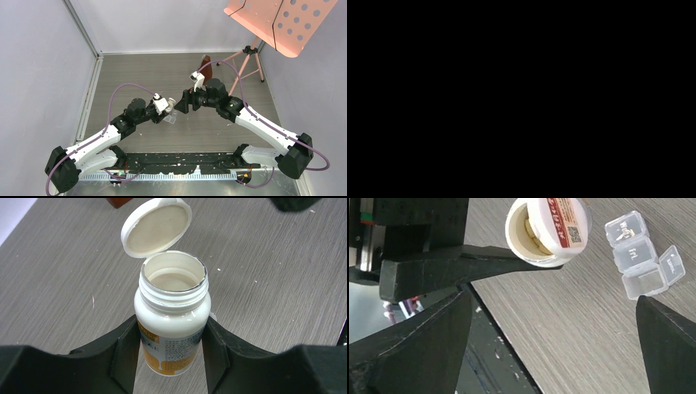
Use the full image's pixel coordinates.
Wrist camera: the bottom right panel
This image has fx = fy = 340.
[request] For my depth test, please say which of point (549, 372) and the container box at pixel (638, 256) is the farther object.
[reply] point (549, 372)
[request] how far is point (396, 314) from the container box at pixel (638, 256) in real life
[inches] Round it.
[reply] 16
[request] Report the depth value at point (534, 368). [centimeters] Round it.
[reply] 41
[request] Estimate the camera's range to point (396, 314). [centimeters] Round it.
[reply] 57
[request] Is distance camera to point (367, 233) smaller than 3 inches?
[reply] nope
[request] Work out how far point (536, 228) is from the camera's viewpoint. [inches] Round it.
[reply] 6
